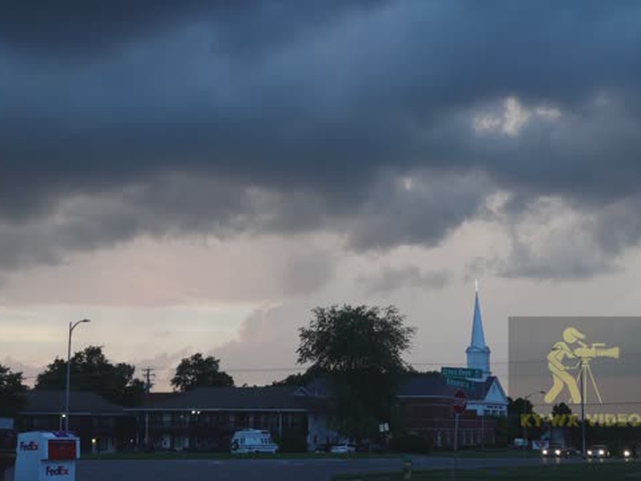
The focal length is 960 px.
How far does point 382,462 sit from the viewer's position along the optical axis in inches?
2384

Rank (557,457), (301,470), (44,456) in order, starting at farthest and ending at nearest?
(557,457)
(301,470)
(44,456)

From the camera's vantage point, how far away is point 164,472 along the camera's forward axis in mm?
43289

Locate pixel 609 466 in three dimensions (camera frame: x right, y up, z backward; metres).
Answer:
(16.37, -12.83, -55.15)

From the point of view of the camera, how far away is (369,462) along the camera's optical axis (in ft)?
199

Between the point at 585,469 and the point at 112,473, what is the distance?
24705 millimetres

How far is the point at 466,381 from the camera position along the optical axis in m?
34.0

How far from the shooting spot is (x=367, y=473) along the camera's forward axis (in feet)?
145

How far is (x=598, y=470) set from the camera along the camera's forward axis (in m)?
48.8

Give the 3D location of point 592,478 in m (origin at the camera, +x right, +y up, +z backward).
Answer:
(11.19, -9.83, -40.06)

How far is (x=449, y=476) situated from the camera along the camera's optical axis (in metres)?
41.3

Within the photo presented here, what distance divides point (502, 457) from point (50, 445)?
61786 millimetres

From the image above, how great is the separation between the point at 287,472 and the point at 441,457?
36.4m

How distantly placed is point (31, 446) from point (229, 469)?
86.3 ft

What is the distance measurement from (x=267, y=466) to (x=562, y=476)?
56.3 ft

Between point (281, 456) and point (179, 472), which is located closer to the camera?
point (179, 472)

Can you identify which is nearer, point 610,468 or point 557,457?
point 610,468

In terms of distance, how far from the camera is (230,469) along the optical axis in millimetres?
47798

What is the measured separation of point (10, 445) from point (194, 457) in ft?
170

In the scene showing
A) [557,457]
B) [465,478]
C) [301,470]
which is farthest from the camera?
[557,457]

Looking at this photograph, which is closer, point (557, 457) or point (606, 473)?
point (606, 473)

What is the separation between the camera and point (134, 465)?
52.5m

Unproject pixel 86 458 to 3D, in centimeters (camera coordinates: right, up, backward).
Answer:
(-1693, -1578, -6883)
